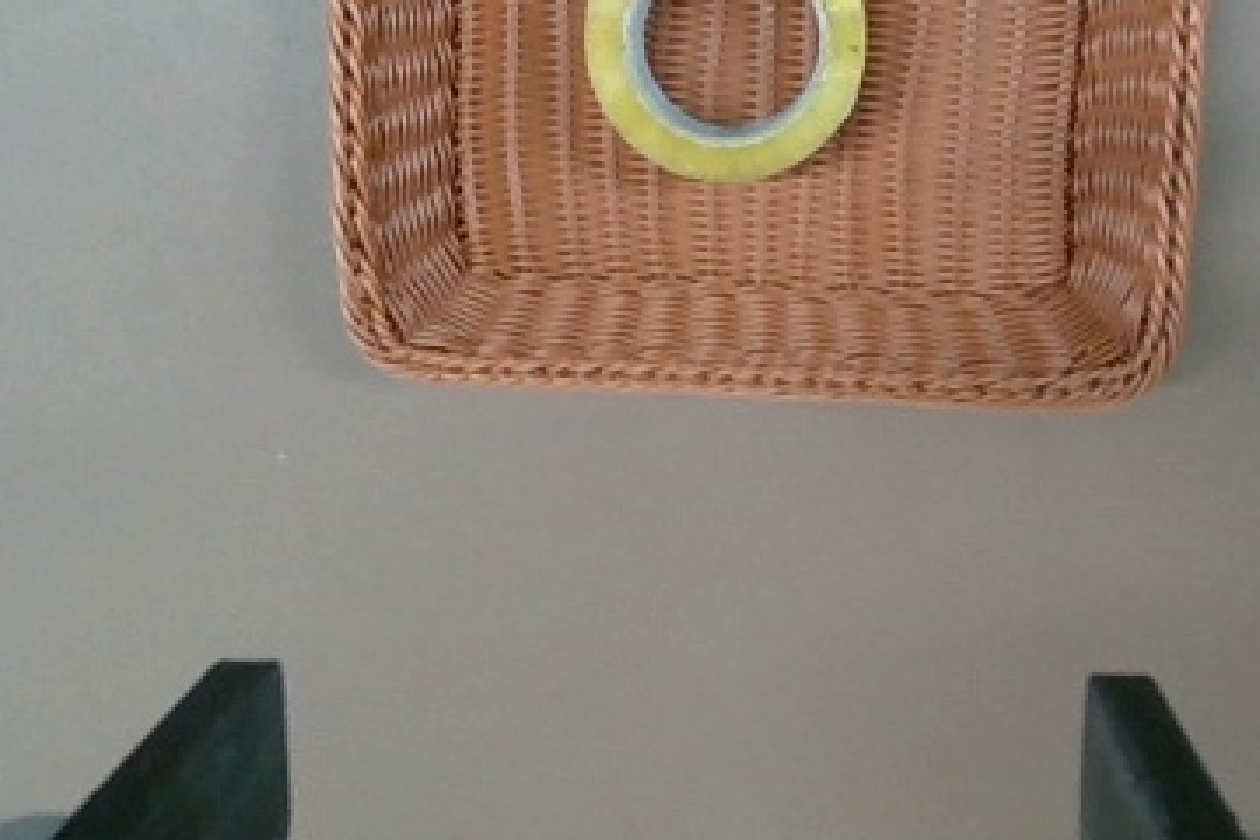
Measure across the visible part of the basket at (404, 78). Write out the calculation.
True size ≈ 34.4 cm
Edge pixels: (335, 69), (1199, 105)
Size in pixels = √((1199 - 335)² + (105 - 69)²) = 865 px
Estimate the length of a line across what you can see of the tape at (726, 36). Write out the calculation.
True size ≈ 11.0 cm
Edge pixels: (586, 42), (862, 42)
Size in pixels = 862 - 586 = 276 px
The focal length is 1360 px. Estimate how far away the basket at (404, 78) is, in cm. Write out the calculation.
Distance = focal length · true size / size in pixels = 1360 · 34.4 / 865 = 54.1 cm
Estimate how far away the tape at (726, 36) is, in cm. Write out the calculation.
Distance = focal length · true size / size in pixels = 1360 · 11.0 / 276 = 54.2 cm
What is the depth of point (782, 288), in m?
0.61
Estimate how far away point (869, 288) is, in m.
0.61
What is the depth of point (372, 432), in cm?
62.4
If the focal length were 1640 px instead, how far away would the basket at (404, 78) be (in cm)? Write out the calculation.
Distance = focal length · true size / size in pixels = 1640 · 34.4 / 865 = 65.2 cm
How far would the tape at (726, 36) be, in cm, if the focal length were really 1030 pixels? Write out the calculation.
Distance = focal length · true size / size in pixels = 1030 · 11.0 / 276 = 41.1 cm
